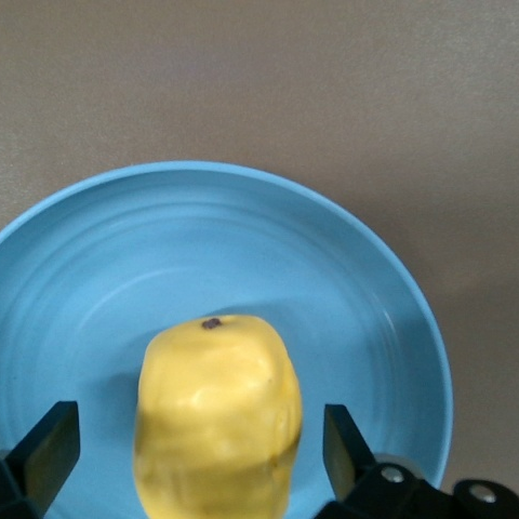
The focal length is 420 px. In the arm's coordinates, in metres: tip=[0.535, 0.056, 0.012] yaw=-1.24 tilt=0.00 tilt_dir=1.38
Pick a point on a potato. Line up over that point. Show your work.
Potato: pixel (218, 416)
Where the gripper would land: (205, 413)
Error right in the picture ≈ 0.007 m
Error up in the picture ≈ 0.014 m
Picture right, in the arm's axes = (cos(yaw), sin(yaw)) = (cos(-1.24), sin(-1.24)) = (0.325, -0.946)
Picture up, in the arm's axes = (-sin(yaw), cos(yaw)) = (0.946, 0.325)
Move = error right × picture right + error up × picture up = 0.007 × (0.325, -0.946) + 0.014 × (0.946, 0.325) = (0.016, -0.002) m
New position = tip + move = (0.535, 0.056) + (0.016, -0.002) = (0.551, 0.054) m
Length of the move = √(0.016² + (-0.002)²) = 0.016 m
Lined up before moving (within 0.02 m)? 0.016 < 0.02, so yes
